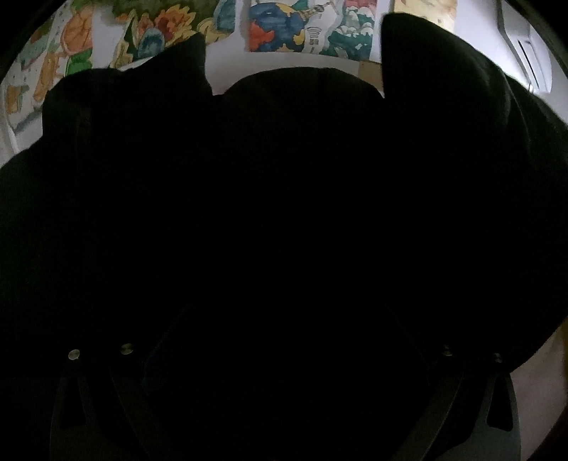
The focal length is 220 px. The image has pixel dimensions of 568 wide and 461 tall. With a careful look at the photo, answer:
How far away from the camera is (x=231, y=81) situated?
315mm

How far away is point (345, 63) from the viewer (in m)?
0.33

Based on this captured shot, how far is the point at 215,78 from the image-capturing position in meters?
0.30

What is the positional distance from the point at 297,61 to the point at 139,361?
1.541 feet

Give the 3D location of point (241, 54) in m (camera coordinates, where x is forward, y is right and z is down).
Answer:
(0.279, -0.078, -0.328)

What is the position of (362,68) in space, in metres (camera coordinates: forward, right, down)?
(0.320, 0.157, -0.342)

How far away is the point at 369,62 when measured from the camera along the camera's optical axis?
0.976ft

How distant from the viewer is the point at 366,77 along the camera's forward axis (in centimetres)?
32.0

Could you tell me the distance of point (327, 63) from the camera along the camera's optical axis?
32.7 centimetres

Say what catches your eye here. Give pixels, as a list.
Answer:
- garment [284,177]

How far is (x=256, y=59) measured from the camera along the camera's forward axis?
294 mm

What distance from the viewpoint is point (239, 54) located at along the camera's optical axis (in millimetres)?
278

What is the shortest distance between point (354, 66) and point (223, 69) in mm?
270
